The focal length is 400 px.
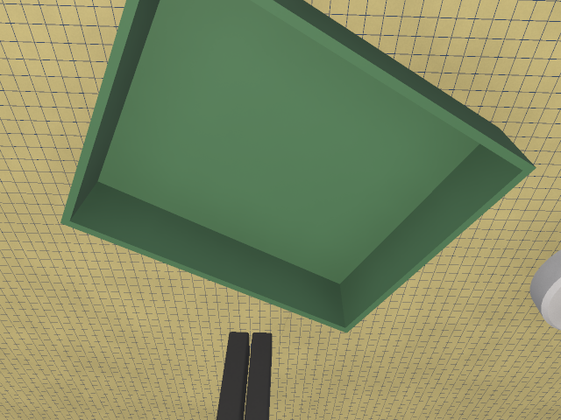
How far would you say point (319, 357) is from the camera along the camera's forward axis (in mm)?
360

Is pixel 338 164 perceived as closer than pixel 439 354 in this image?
Yes

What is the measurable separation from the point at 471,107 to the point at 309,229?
11.8 centimetres

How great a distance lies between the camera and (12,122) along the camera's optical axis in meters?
0.22

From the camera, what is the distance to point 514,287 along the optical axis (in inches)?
11.69

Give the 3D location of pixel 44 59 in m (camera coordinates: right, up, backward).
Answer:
(-0.120, 0.076, -0.202)

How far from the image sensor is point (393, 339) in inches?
13.39

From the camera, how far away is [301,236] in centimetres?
26.7

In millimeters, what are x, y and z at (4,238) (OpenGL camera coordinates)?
(-194, -20, -278)

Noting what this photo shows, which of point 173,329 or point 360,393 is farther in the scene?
point 360,393

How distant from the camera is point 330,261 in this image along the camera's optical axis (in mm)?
280

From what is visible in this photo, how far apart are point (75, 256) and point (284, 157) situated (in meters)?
0.17

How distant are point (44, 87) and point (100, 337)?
22.7 centimetres

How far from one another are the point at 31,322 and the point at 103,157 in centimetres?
20.1

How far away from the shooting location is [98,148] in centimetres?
19.9

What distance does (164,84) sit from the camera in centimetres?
20.5

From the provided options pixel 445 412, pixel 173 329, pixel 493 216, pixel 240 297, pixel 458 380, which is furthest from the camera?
pixel 445 412
